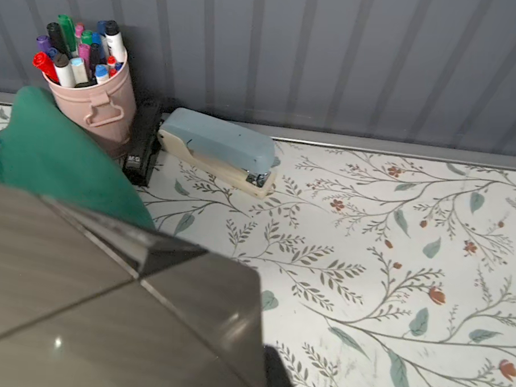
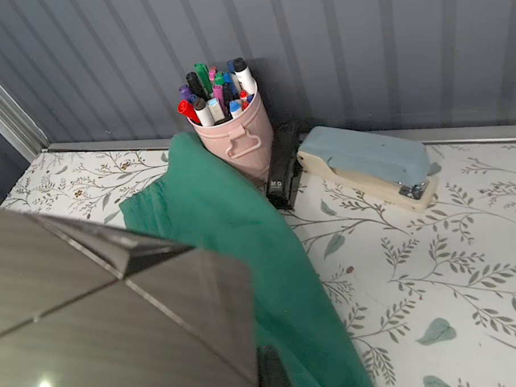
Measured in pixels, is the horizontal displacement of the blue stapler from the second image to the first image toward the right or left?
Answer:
left
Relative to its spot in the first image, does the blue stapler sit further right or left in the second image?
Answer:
right
